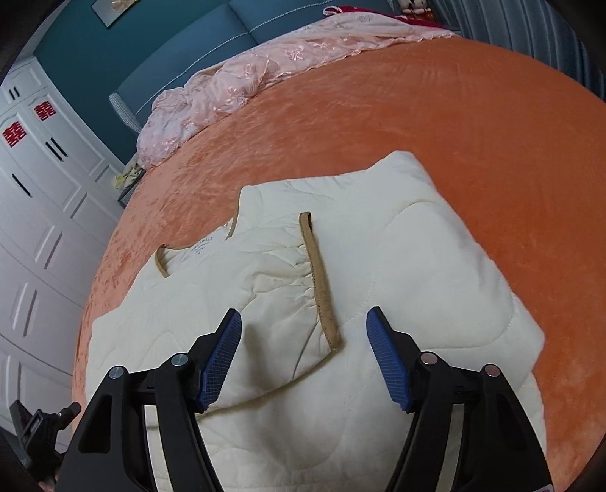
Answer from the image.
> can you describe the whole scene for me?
a white quilted garment with brown trim is laid out on a bed with an orange cover, and the gripper's two blue-padded fingers are in front of it. a pink floral bedcover is bunched up by the blue headboard at the back. on the left there are white wardrobe doors with black handles and red decorations, next to a teal wall.
> which one is more distant the spot at <490, 192> or the jacket near <397, 265>
the spot at <490, 192>
> How much distance separates the camera from the spot at <182, 261>?
290 mm
> Is the spot at <237, 382> in excess of 300 mm from the lens? Yes or no?
no
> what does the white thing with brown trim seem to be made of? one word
fabric
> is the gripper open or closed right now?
open, holding nothing
